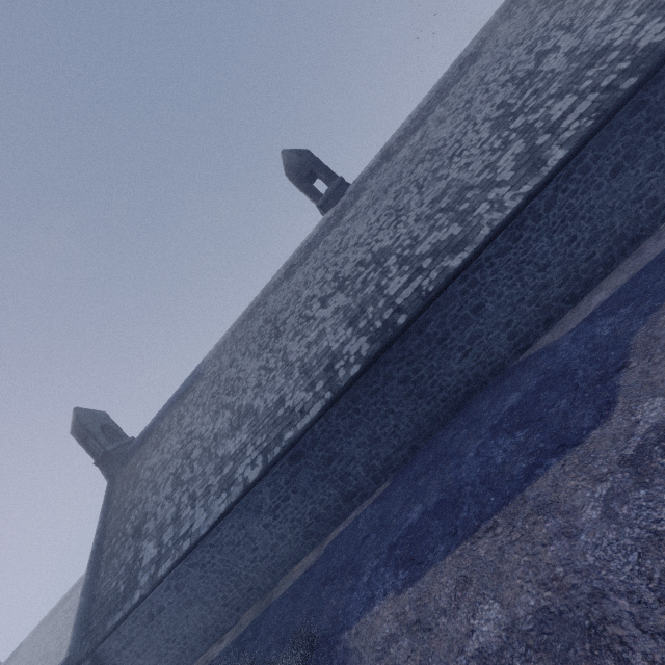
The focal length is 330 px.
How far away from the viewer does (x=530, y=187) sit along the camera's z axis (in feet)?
28.5

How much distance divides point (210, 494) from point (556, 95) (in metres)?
16.8

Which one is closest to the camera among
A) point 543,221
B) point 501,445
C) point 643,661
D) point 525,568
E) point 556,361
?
point 643,661

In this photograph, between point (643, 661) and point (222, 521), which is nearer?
point (643, 661)

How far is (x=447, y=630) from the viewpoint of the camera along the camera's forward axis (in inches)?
166

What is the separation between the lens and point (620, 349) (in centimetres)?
577

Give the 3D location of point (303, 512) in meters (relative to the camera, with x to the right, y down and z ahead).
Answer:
(-0.91, 5.72, 10.55)

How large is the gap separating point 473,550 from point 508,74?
14.8 m

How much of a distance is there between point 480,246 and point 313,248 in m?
8.80

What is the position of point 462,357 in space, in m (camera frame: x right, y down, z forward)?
(3.66, 0.72, 9.34)

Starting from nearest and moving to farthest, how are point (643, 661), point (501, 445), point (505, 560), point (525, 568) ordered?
point (643, 661) < point (525, 568) < point (505, 560) < point (501, 445)

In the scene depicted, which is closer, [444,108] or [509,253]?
[509,253]

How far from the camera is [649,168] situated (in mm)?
8227

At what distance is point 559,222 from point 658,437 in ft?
21.7

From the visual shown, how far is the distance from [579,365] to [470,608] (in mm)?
4726

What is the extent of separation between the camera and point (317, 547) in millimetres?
10438

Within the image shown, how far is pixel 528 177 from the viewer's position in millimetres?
8906

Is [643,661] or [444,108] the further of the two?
[444,108]

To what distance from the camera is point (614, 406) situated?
4.86 metres

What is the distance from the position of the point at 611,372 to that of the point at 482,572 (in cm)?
379

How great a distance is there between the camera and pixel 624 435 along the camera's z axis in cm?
432

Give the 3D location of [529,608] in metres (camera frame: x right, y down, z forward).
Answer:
(2.13, 2.98, 3.60)

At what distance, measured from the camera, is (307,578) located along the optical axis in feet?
30.1
